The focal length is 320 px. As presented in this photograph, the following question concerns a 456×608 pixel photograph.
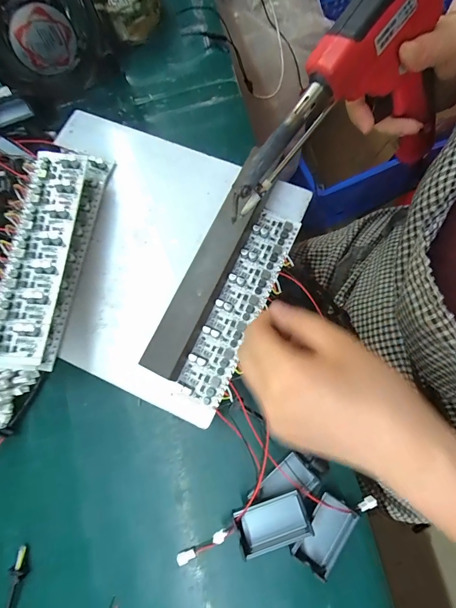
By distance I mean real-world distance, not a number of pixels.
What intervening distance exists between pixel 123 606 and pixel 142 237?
0.298 meters

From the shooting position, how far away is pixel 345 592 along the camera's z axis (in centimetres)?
22.8

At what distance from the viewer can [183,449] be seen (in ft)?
0.894

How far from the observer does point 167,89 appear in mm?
372

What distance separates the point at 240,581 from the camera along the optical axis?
0.242m

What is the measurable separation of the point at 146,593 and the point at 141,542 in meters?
0.033

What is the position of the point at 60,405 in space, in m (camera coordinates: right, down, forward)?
(-0.148, 0.090, 0.290)

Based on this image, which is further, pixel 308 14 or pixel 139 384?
pixel 308 14

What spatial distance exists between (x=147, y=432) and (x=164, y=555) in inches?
3.61

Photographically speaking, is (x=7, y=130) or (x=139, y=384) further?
(x=7, y=130)

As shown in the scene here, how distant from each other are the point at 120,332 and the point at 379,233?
34.5 centimetres

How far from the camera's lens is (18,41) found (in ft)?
1.026

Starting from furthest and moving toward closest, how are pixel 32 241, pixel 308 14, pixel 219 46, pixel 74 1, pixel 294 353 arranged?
pixel 308 14, pixel 219 46, pixel 74 1, pixel 32 241, pixel 294 353

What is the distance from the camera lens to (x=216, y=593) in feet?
0.794

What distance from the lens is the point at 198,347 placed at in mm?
257

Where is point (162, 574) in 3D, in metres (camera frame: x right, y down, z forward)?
(-0.050, 0.209, 0.249)

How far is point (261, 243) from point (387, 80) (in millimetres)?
142

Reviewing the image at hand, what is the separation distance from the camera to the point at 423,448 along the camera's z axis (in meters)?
0.157

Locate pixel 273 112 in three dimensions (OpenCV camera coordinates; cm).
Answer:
(9.6, -40.4, 67.7)

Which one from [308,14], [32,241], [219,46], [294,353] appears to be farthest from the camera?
[308,14]

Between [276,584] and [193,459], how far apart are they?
0.108m

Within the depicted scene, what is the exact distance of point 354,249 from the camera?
408 mm
